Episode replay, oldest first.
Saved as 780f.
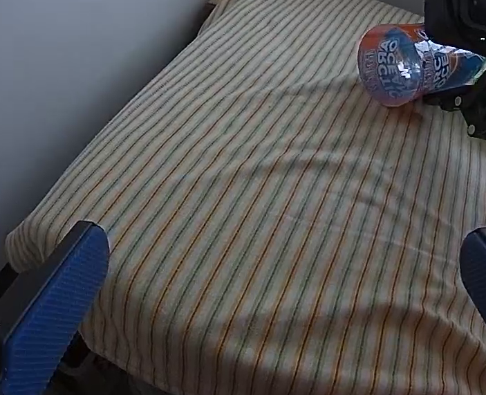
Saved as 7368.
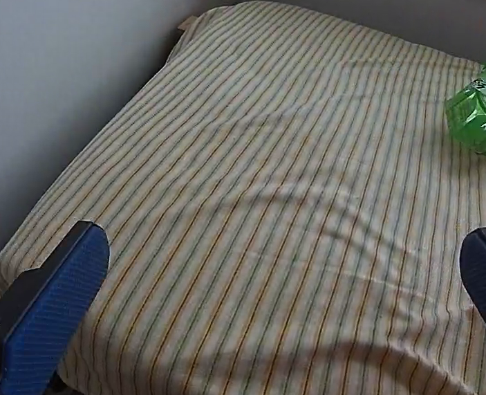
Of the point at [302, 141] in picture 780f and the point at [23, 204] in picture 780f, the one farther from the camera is the point at [23, 204] in picture 780f.
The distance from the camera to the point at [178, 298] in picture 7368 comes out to twenty-two centimetres.
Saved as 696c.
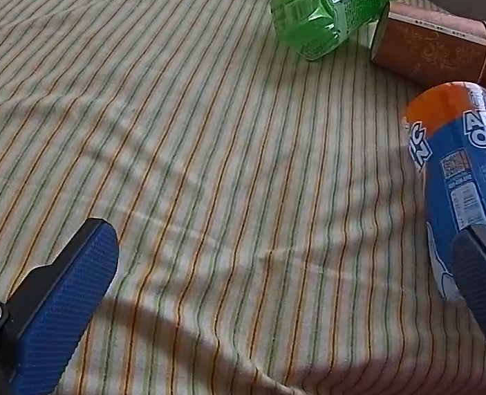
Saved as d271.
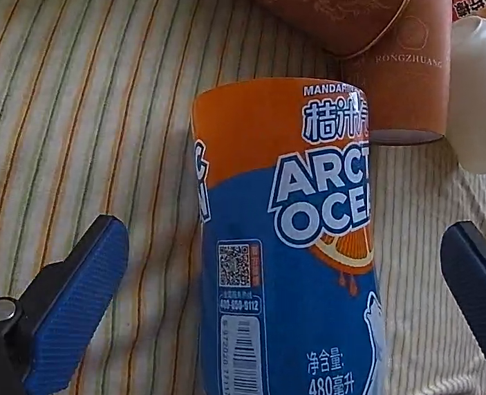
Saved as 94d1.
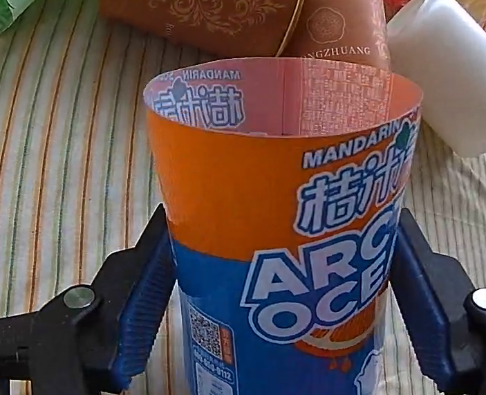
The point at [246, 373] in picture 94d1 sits ten centimetres from the camera.
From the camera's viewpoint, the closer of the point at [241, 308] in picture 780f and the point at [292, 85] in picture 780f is the point at [241, 308] in picture 780f.
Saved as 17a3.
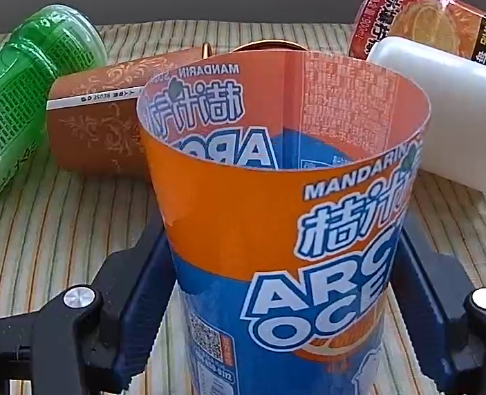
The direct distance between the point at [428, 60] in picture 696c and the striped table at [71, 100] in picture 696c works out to twenty-five centimetres.
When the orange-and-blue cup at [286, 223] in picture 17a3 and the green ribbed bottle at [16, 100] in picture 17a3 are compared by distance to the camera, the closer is the orange-and-blue cup.
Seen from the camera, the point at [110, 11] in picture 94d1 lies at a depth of sixteen centimetres.
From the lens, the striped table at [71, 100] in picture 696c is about twenty-two centimetres away.
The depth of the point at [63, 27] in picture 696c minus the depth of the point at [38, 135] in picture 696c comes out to four centimetres.
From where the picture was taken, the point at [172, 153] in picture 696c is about twenty-three centimetres away.
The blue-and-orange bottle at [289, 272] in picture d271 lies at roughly twelve centimetres from the camera.
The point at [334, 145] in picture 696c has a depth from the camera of twenty-six centimetres.
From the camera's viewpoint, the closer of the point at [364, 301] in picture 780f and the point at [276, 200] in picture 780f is the point at [364, 301] in picture 780f.
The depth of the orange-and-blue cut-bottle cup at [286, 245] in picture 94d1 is eight centimetres.
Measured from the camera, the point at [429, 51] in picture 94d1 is twenty-one centimetres away.
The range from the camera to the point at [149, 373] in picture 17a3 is sixteen centimetres.
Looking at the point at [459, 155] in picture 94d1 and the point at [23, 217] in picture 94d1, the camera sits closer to the point at [23, 217] in picture 94d1.
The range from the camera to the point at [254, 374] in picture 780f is twenty centimetres.
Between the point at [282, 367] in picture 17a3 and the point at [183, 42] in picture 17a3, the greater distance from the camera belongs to the point at [183, 42] in picture 17a3.
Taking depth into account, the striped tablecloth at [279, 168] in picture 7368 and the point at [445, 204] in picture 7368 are twelve centimetres apart.
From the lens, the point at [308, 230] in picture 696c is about twenty-two centimetres away.
